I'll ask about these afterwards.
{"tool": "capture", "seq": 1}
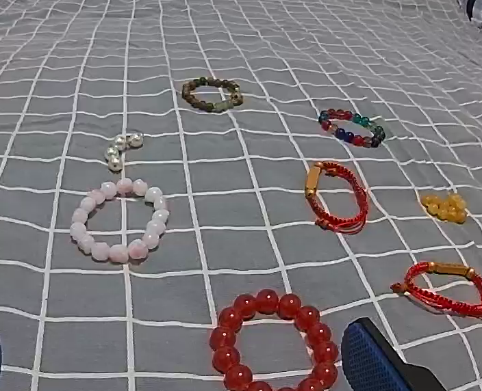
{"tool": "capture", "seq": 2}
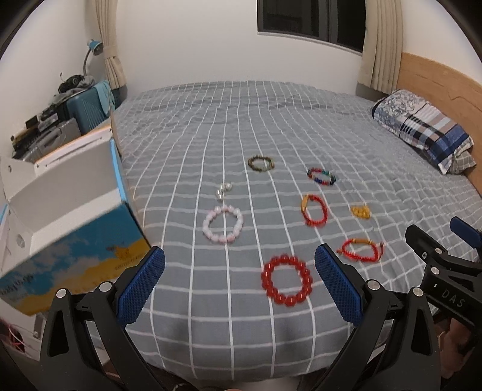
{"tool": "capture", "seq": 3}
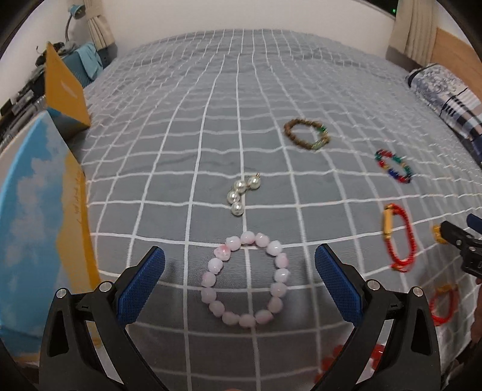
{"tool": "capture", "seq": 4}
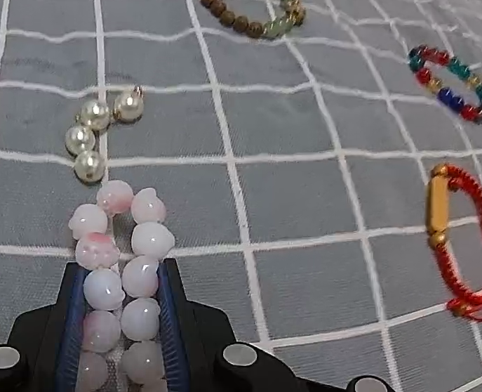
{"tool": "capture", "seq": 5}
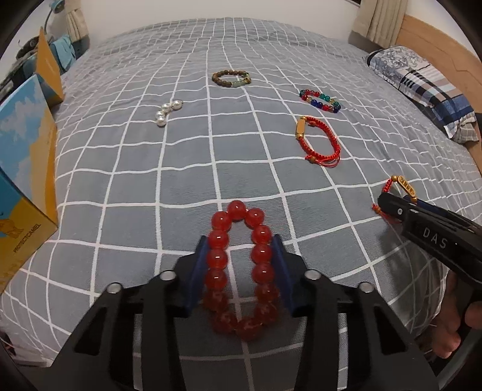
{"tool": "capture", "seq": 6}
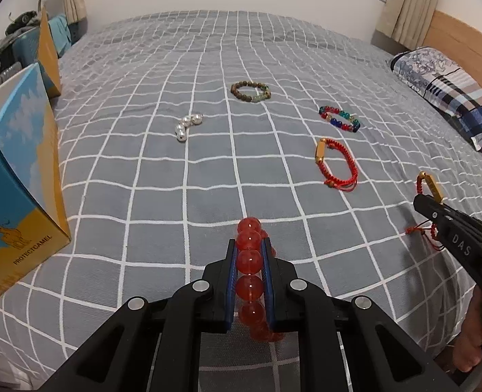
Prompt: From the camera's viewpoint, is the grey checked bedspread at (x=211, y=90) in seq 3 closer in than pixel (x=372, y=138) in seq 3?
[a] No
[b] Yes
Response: a

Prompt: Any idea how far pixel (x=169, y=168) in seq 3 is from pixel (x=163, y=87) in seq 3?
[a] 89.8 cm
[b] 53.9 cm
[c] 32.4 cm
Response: c

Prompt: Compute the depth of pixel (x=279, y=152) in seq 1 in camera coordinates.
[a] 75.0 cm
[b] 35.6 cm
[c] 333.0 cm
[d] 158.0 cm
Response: b

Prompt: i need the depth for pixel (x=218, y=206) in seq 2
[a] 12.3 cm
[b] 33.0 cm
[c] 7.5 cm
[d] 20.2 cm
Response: b

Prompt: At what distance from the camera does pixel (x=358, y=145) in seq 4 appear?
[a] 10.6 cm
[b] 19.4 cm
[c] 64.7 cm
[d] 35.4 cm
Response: b

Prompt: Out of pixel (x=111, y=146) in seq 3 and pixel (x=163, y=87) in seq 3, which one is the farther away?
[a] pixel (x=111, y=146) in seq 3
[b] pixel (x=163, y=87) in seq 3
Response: b

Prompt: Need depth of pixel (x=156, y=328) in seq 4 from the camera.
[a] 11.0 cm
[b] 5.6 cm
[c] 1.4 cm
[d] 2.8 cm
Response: a

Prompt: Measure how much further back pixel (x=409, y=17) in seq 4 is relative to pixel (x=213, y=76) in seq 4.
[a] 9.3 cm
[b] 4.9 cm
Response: a

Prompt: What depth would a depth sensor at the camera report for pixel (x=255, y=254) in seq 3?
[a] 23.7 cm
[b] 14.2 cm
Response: b

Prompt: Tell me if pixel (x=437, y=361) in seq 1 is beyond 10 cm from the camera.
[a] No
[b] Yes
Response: b

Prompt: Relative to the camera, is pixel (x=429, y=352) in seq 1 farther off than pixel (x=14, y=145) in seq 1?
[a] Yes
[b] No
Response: b

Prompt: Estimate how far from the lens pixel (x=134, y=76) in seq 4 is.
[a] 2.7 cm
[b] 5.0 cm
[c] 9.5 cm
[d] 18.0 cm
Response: d

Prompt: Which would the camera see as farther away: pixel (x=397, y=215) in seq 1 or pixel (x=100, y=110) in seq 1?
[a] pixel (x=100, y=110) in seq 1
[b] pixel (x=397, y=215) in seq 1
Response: a

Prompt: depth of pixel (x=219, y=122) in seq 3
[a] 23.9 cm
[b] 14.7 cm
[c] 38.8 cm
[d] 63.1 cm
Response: a

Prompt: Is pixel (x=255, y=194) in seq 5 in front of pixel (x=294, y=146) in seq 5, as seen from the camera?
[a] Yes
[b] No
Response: a

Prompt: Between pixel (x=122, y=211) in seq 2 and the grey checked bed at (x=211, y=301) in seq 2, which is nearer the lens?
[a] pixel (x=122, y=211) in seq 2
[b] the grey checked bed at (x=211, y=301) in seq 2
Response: a

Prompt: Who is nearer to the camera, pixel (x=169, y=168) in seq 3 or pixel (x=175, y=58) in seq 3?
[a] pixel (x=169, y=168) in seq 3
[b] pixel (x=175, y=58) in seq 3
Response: a

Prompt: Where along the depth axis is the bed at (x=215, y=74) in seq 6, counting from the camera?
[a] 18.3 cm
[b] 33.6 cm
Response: b

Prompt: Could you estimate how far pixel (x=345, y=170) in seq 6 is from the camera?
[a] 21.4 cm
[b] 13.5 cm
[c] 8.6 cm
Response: a

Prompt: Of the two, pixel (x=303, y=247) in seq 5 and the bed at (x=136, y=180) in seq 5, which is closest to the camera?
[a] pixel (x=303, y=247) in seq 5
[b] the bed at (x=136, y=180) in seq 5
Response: a

